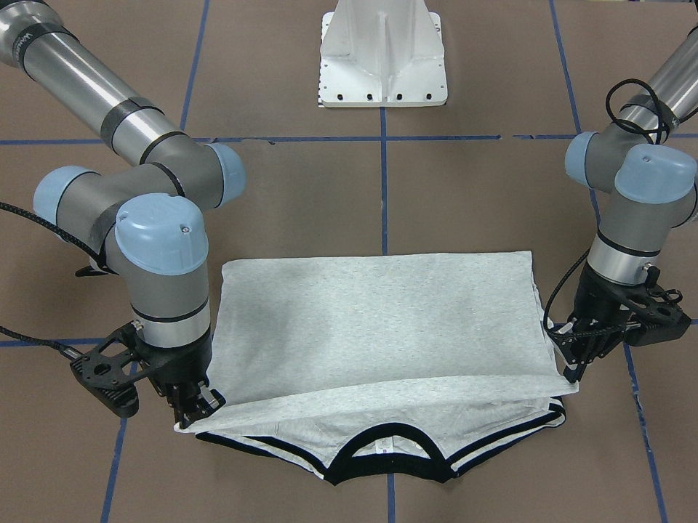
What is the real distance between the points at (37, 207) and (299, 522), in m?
0.52
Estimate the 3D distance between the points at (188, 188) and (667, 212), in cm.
53.6
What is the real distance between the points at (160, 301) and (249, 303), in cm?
34.4
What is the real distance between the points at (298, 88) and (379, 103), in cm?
17.4
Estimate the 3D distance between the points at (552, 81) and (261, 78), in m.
0.62
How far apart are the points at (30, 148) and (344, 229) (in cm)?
62.4
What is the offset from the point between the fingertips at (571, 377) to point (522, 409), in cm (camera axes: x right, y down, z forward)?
-5.6, 6.4, 6.6
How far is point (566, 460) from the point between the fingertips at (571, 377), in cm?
14.5
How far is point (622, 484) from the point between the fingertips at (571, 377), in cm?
19.1
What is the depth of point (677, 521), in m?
0.73
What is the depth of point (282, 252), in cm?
88.7
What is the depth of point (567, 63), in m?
1.11
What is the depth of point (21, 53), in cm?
62.4
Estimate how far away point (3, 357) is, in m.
0.79
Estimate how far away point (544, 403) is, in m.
0.76
